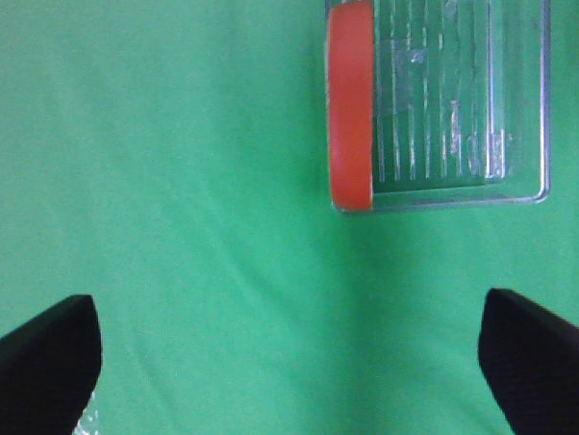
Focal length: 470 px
Measured from the camera, the point at 336,34 is 208 mm away.
By my estimate, the point at 60,106 is 338 mm from the camera.
Along the camera's viewing axis, the point at 427,270 is 354 mm out.
From the viewpoint of this photo, the point at 409,101 is 334 mm away.
The point at 263,341 is at a depth of 363 mm.
Relative to the camera, the point at 411,396 sits at a depth of 369 mm.
The point at 563,263 appears at a camera distance of 352 mm.
